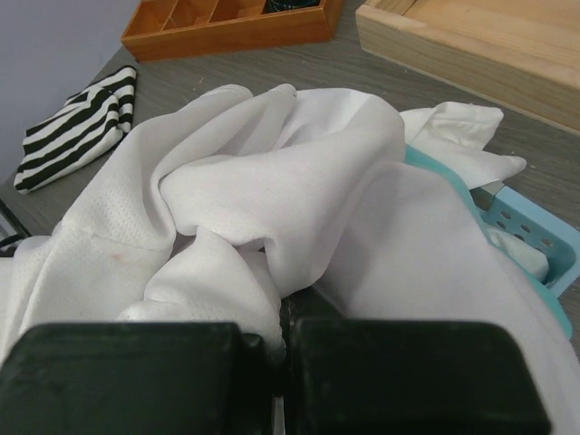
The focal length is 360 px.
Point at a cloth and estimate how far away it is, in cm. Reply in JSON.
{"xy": [93, 121], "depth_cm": 55.5}
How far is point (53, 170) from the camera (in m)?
0.55
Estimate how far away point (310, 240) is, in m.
0.10
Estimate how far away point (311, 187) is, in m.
0.10
